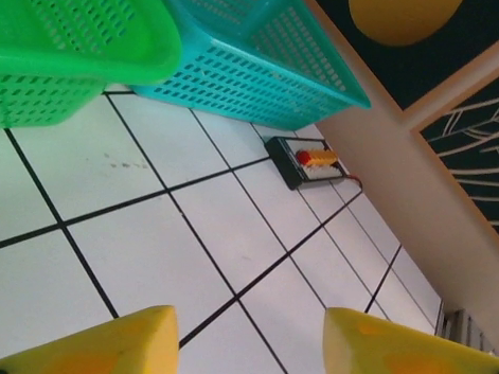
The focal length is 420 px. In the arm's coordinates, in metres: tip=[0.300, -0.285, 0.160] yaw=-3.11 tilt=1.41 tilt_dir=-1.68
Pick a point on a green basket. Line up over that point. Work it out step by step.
Green basket: pixel (31, 13)
Going straight down, the gripper lands: below the image
Offset right in the image ≈ -0.112 m
Offset up in the image ≈ 0.275 m
Image right, in the arm's axes = (cos(yaw), sin(yaw)) = (cos(-3.11), sin(-3.11)) = (-1.000, -0.032)
Image up, in the arm's axes = (-sin(yaw), cos(yaw)) = (0.032, -1.000)
Move = offset right × image right + offset up × image up = -0.112 × (-1.000, -0.032) + 0.275 × (0.032, -1.000) = (0.121, -0.271) m
Target = tip + move = (0.300, -0.285) + (0.121, -0.271) = (0.421, -0.556) m
Length of the move = √(0.121² + (-0.271)²) = 0.297 m
Lined up before the move (within 0.02 m)? 0.297 ≥ 0.02, so no
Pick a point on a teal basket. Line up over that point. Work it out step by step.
Teal basket: pixel (260, 61)
Going straight down, the gripper lands: below the image
Offset right in the image ≈ 0.048 m
Offset up in the image ≈ 0.279 m
Image right, in the arm's axes = (cos(yaw), sin(yaw)) = (cos(-3.11), sin(-3.11)) = (-1.000, -0.032)
Image up, in the arm's axes = (-sin(yaw), cos(yaw)) = (0.032, -1.000)
Move = offset right × image right + offset up × image up = 0.048 × (-1.000, -0.032) + 0.279 × (0.032, -1.000) = (-0.039, -0.281) m
Target = tip + move = (0.300, -0.285) + (-0.039, -0.281) = (0.261, -0.566) m
Length of the move = √((-0.039)² + (-0.281)²) = 0.284 m
Lined up before the move (within 0.02 m)? 0.284 ≥ 0.02, so no
